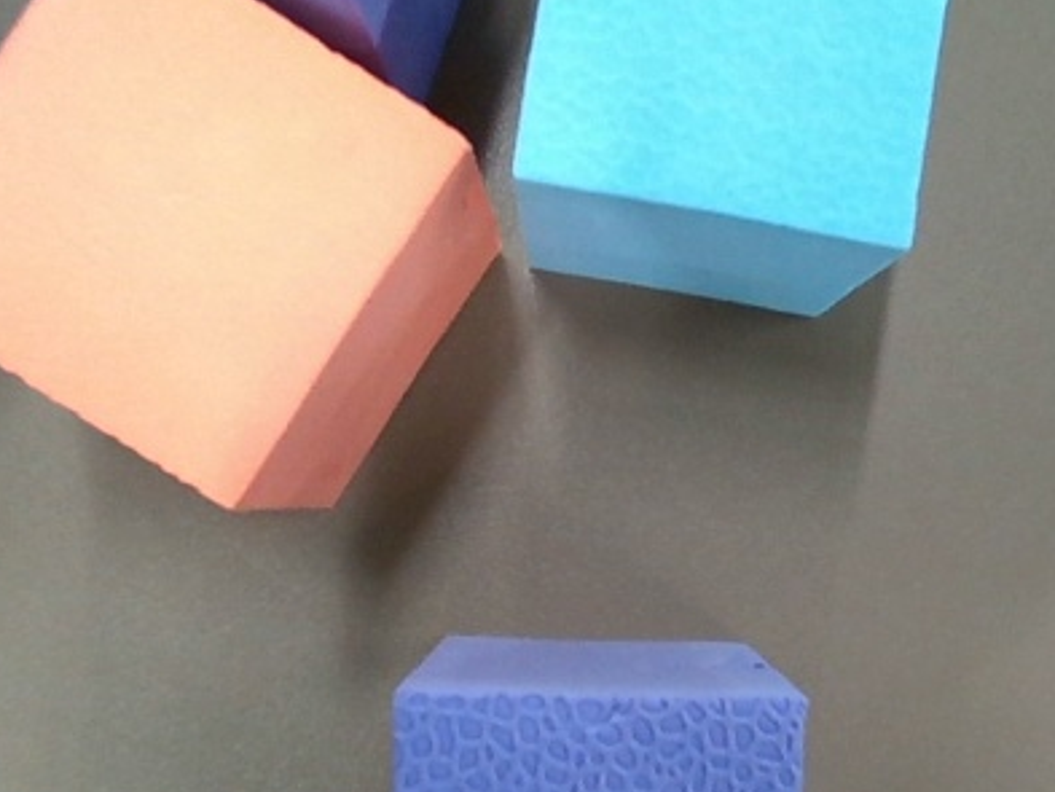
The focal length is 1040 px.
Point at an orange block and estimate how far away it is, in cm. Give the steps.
Location: (181, 216)
Opposite edges: (75, 410), (315, 44)
Size in pixels = sqrt((315 - 75)**2 + (410 - 44)**2) = 438 px
Actual size ~ 6.0 cm
Distance from the camera = focal length * actual size / size in pixels = 1040 * 6.0 / 438 = 14.2 cm
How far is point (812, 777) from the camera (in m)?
0.210
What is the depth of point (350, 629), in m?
0.201
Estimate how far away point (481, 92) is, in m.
0.203
